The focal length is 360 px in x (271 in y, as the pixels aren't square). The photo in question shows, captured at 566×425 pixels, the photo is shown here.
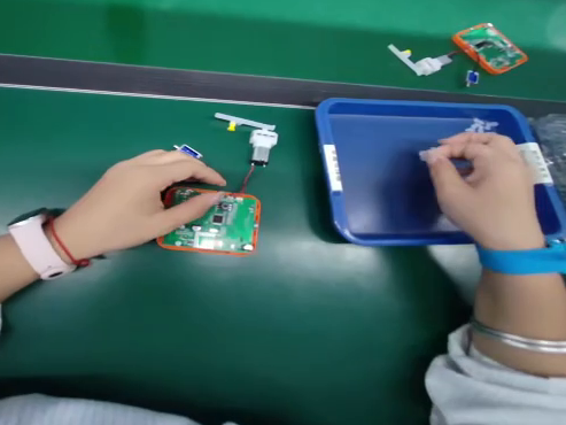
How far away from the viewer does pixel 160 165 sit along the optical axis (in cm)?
23.1

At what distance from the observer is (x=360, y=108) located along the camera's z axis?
0.338 metres

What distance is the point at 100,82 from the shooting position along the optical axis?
0.255m

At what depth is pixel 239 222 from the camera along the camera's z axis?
0.294 metres

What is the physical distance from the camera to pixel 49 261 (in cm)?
20.4

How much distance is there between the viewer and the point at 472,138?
33.6 centimetres

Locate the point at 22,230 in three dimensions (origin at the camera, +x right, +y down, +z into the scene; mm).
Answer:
(-153, 17, 194)

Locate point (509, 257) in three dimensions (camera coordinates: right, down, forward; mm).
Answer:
(149, 35, 301)

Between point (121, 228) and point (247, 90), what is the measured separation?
192 millimetres

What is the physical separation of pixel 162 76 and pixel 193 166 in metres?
0.115

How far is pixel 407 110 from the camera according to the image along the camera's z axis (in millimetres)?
356

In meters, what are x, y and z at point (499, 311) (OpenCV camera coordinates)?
(0.145, 0.084, 0.318)

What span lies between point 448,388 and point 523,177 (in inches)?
7.83

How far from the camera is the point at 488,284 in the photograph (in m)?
0.322

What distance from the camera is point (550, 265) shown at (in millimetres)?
298
